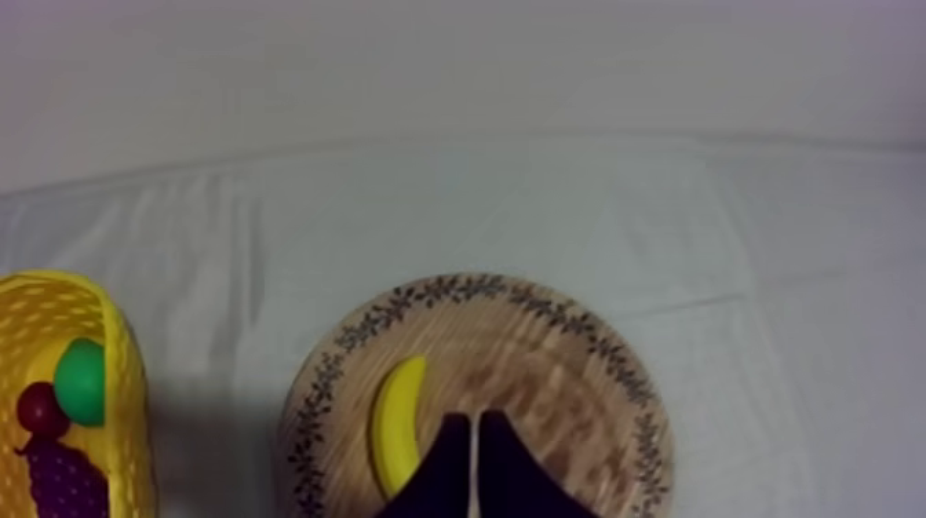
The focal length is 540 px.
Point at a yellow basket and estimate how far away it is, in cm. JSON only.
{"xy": [59, 310], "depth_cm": 36.8}
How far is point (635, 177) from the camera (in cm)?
59.0
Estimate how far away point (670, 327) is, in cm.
50.5
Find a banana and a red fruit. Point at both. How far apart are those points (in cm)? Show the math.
Banana: at (393, 442), depth ≈ 40.7 cm
Red fruit: at (43, 419), depth ≈ 34.6 cm
Difference in the image plane ≈ 31.3 cm
Depth difference = 40.7 - 34.6 = 6.1 cm
Straight-line distance = √(difference in the image plane² + depth difference²) = √(31.3² + 6.1²) = 31.9 cm
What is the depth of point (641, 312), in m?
0.509
